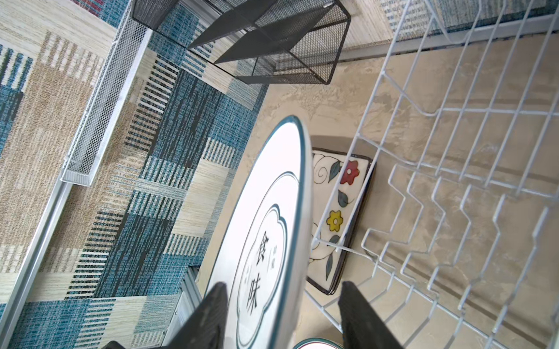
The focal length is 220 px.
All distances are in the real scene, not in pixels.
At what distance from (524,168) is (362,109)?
0.25 meters

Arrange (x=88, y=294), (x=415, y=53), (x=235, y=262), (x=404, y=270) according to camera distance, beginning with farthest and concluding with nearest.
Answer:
(x=88, y=294) > (x=415, y=53) > (x=404, y=270) > (x=235, y=262)

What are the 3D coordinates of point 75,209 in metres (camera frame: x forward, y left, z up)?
(0.593, 0.539, -0.086)

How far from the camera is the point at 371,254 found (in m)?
0.35

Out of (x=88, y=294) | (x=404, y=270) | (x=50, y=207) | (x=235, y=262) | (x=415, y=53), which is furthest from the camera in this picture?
(x=88, y=294)

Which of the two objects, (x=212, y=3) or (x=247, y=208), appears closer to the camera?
(x=247, y=208)

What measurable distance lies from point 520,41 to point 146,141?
2.598 feet

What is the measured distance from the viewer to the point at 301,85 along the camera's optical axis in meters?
0.60

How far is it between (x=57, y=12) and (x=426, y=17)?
74.4 centimetres

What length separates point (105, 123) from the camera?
52.5 cm

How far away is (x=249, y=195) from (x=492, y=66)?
371 millimetres

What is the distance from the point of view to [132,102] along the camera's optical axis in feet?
1.97

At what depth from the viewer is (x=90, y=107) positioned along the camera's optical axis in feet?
1.71

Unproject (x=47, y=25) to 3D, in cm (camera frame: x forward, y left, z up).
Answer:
(48.1, 49.9, 30.0)

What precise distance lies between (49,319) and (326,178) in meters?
0.84

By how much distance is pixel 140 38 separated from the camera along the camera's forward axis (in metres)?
0.55

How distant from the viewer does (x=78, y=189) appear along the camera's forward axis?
585mm

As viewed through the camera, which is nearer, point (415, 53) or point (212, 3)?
point (415, 53)

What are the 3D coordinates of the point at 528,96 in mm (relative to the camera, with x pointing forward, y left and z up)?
(260, -304, 89)

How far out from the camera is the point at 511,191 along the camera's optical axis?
9.91 inches

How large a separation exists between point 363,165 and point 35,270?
0.81 metres

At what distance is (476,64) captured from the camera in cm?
30.8

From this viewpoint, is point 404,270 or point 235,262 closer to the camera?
point 235,262
